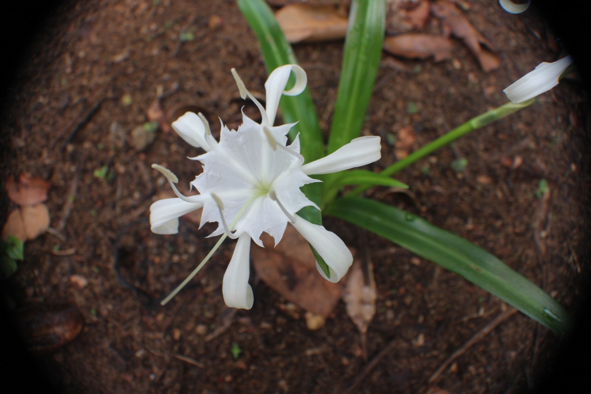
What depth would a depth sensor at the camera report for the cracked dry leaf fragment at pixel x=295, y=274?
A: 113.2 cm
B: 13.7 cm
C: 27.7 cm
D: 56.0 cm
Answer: C: 27.7 cm
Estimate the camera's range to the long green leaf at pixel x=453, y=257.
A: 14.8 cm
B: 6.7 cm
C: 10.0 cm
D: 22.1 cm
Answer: D: 22.1 cm
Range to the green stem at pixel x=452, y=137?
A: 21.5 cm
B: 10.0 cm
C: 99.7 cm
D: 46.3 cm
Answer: A: 21.5 cm
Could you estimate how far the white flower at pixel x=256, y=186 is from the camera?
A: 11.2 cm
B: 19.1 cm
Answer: B: 19.1 cm
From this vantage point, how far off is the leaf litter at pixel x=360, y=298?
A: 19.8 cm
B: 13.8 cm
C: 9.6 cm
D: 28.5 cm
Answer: D: 28.5 cm
